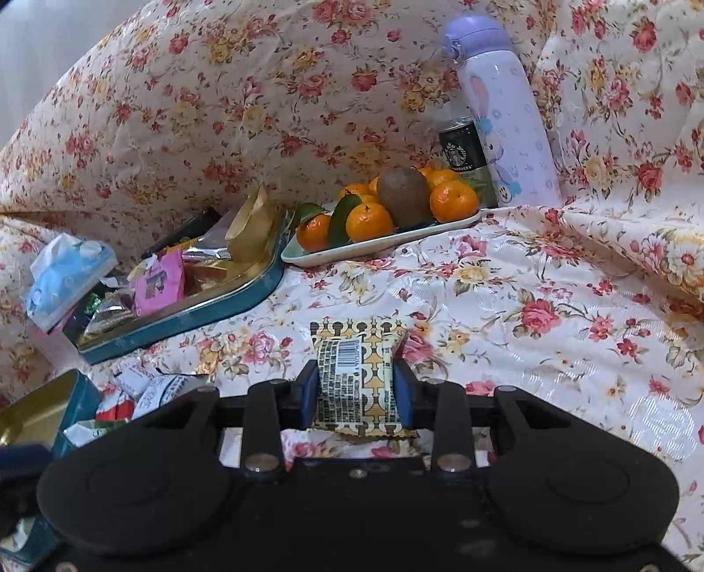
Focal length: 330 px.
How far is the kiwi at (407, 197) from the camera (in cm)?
31.0
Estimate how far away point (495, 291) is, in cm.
18.8
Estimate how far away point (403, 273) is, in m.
0.227
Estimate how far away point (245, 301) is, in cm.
27.1
